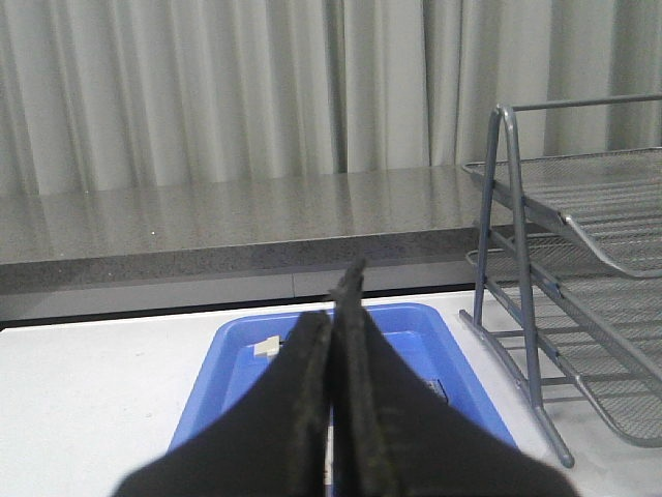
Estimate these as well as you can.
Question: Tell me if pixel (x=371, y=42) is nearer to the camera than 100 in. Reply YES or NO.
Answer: YES

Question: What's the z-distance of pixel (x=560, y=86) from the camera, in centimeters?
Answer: It's about 126.9 cm away.

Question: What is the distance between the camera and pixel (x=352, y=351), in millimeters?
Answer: Pixel (x=352, y=351) sits about 93 mm away.

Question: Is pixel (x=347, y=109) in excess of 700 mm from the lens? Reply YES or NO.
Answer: YES

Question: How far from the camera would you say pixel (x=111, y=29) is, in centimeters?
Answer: 121.0 cm or so.

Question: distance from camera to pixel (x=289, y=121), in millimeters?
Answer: It's 1256 mm away.

